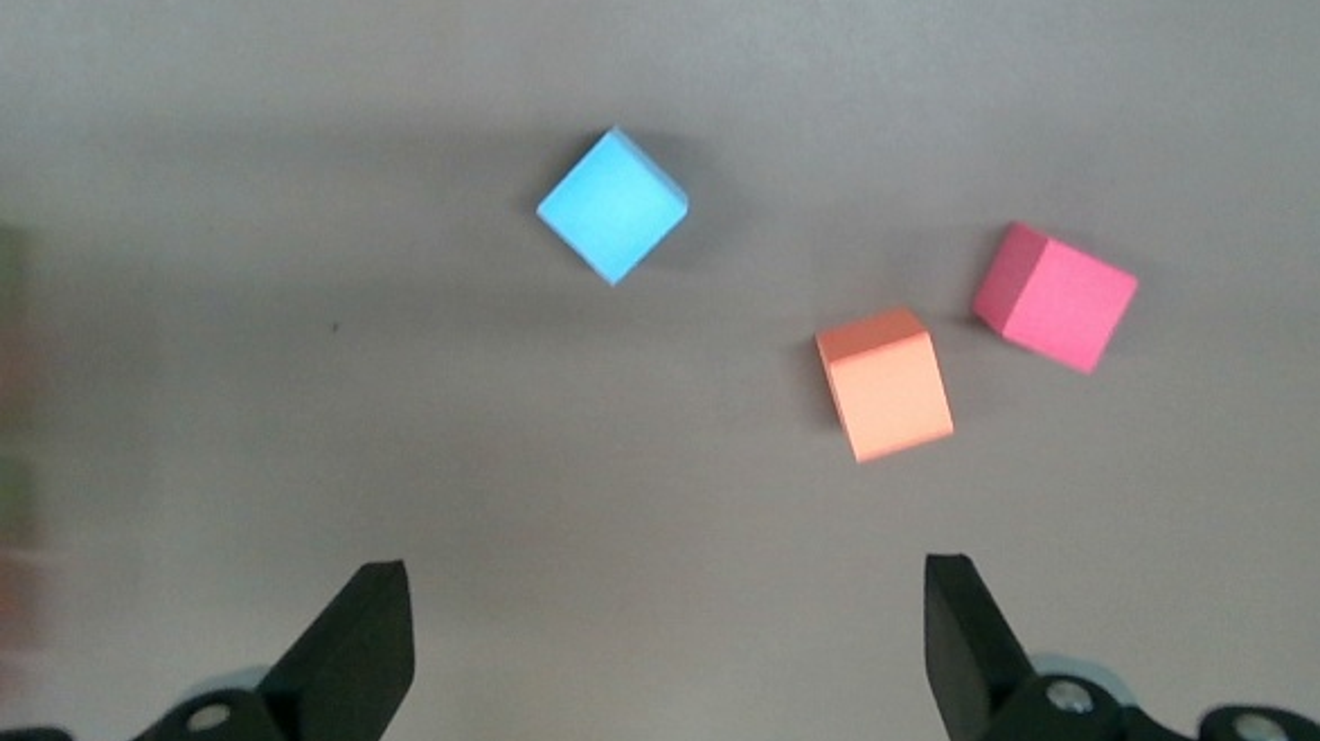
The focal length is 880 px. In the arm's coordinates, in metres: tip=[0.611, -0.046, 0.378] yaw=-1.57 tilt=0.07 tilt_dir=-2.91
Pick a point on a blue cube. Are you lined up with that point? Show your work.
Blue cube: at (613, 208)
Going straight down, the gripper lands at: (692, 237)
Offset right in the picture ≈ -0.041 m
Offset up in the picture ≈ 0.026 m
Picture right, in the arm's axes = (cos(yaw), sin(yaw)) = (cos(-1.57), sin(-1.57)) = (0.001, -1.000)
Picture up, in the arm's axes = (-sin(yaw), cos(yaw)) = (1.000, 0.001)
Move = offset right · picture right + offset up · picture up = -0.041 · (0.001, -1.000) + 0.026 · (1.000, 0.001) = (0.026, 0.041) m
New position = tip + move = (0.611, -0.046) + (0.026, 0.041) = (0.637, -0.005) m
Distance to move = √(0.026² + 0.041²) = 0.049 m
Lined up (within 0.02 m)? 0.049 ≥ 0.02, so no
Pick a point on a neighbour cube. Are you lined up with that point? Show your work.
Neighbour cube: at (879, 359)
Going straight down, the gripper lands at: (692, 237)
Offset right in the picture ≈ 0.107 m
Offset up in the picture ≈ -0.063 m
Picture right, in the arm's axes = (cos(yaw), sin(yaw)) = (cos(-1.57), sin(-1.57)) = (0.001, -1.000)
Picture up, in the arm's axes = (-sin(yaw), cos(yaw)) = (1.000, 0.001)
Move = offset right · picture right + offset up · picture up = 0.107 · (0.001, -1.000) + (-0.063) · (1.000, 0.001) = (-0.063, -0.107) m
New position = tip + move = (0.611, -0.046) + (-0.063, -0.107) = (0.548, -0.153) m
Distance to move = √((-0.063)² + (-0.107)²) = 0.124 m
Lined up (within 0.02 m)? 0.124 ≥ 0.02, so no
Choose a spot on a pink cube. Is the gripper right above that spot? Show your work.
Pink cube: at (1059, 302)
Going straight down, the gripper lands at: (692, 237)
Offset right in the picture ≈ 0.211 m
Offset up in the picture ≈ -0.033 m
Picture right, in the arm's axes = (cos(yaw), sin(yaw)) = (cos(-1.57), sin(-1.57)) = (0.001, -1.000)
Picture up, in the arm's axes = (-sin(yaw), cos(yaw)) = (1.000, 0.001)
Move = offset right · picture right + offset up · picture up = 0.211 · (0.001, -1.000) + (-0.033) · (1.000, 0.001) = (-0.033, -0.211) m
New position = tip + move = (0.611, -0.046) + (-0.033, -0.211) = (0.578, -0.257) m
Distance to move = √((-0.033)² + (-0.211)²) = 0.214 m
Lined up (within 0.02 m)? 0.214 ≥ 0.02, so no
